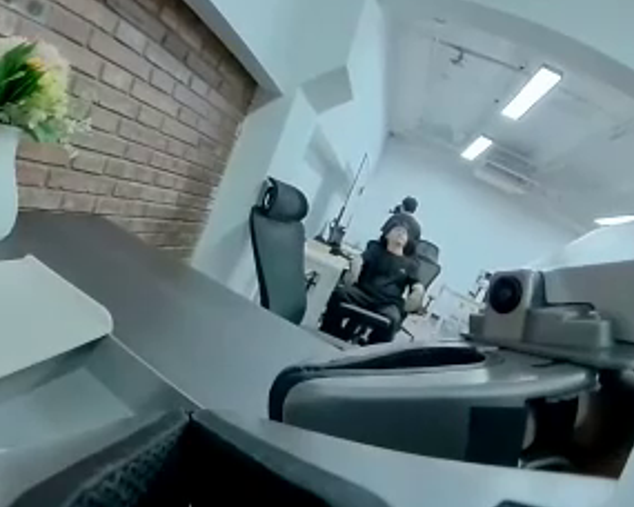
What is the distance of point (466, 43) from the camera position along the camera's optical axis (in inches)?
116.38

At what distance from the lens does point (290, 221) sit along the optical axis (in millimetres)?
1470

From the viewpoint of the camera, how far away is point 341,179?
3264 millimetres

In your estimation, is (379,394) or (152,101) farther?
(152,101)

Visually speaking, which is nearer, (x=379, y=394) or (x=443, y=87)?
(x=379, y=394)

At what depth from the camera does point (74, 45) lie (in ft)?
1.702

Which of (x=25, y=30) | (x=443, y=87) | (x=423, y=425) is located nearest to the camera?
(x=423, y=425)

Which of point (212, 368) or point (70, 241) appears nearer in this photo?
point (212, 368)

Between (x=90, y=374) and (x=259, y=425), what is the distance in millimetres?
263

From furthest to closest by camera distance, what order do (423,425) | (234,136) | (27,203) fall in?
(234,136) > (27,203) > (423,425)

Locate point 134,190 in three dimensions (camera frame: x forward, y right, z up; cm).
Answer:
(90.9, -54.1, 20.0)

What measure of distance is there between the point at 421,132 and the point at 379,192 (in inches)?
41.64

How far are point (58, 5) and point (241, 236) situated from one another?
3.593 feet

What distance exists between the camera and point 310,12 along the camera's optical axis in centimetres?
133.6

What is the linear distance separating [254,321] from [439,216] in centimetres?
476.2

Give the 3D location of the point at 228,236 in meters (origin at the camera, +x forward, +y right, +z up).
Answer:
(1.430, -0.376, 0.073)

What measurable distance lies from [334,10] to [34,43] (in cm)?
133.7

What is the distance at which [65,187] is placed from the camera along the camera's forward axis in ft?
2.125

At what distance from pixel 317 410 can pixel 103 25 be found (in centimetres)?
86.7

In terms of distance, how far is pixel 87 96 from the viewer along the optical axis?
1.999 ft

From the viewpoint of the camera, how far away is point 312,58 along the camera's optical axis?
1.347 meters

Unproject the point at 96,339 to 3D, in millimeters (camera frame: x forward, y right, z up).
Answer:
(239, -181, -77)

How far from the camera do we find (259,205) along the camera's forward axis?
127.2 cm
